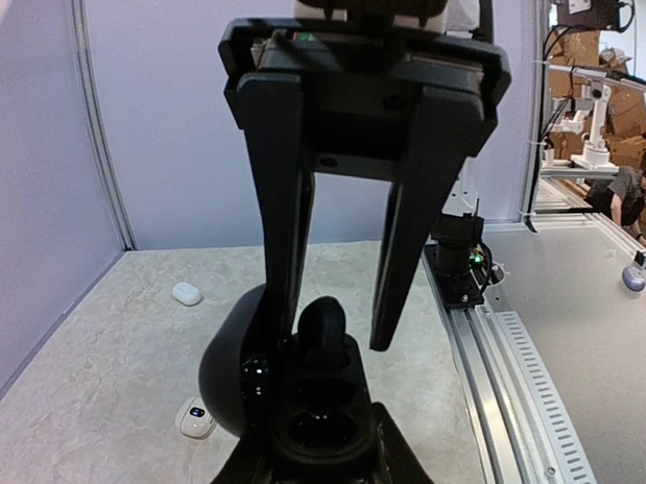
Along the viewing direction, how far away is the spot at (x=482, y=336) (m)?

0.476 meters.

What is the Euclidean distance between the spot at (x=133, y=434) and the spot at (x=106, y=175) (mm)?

660 millimeters.

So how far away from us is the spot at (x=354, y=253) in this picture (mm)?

723 millimeters.

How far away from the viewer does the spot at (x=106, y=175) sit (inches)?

30.6 inches.

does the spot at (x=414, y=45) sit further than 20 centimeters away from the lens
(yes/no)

No.

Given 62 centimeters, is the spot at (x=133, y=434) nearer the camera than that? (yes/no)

Yes.

